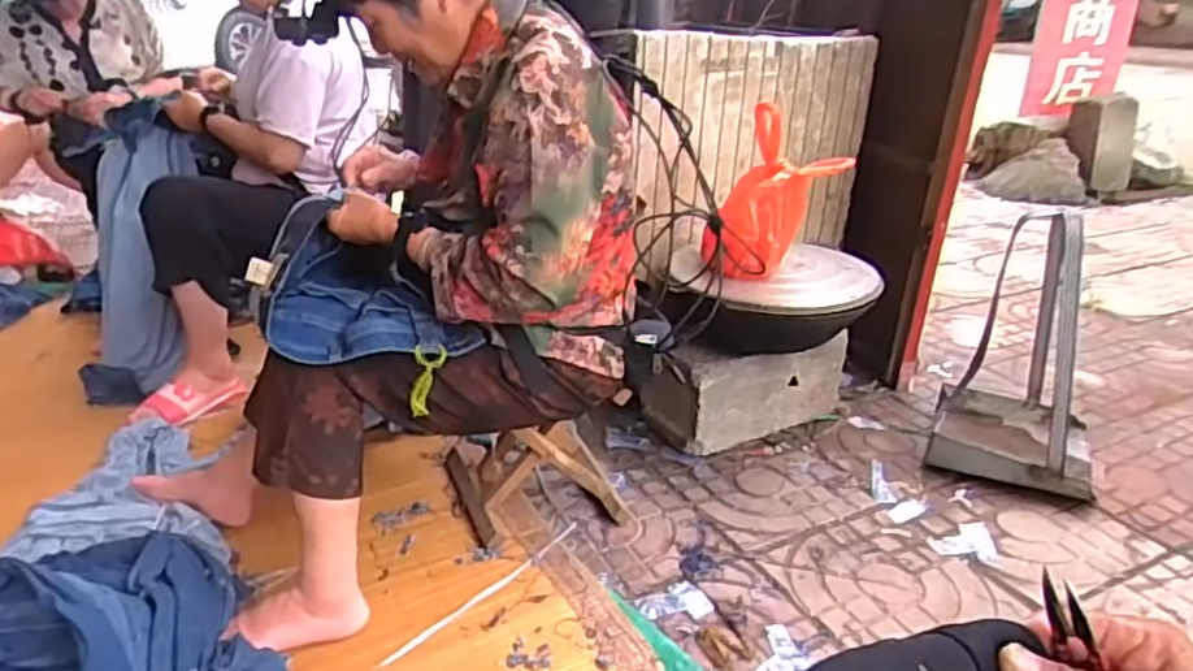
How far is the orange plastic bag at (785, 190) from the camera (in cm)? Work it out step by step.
Edge pixels: (782, 130), (700, 252)
Physical size ≈ 24.9 cm
Size in pixels = √((782 − 700)² + (252 − 130)²) = 147 px
Focal length ≈ 810 px
Distance = focal length × physical size / size in pixels = 810 × 24.9 / 147 = 137.2 cm
